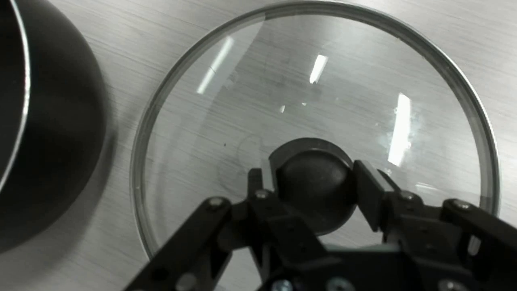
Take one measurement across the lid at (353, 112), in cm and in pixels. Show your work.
True span ~ 23.3 cm
Endpoints: (135, 139), (478, 97)
Apparent span = sqrt((478 - 135)**2 + (139 - 97)**2) = 346 px
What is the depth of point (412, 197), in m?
0.126
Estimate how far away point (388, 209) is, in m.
0.128
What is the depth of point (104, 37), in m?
0.303
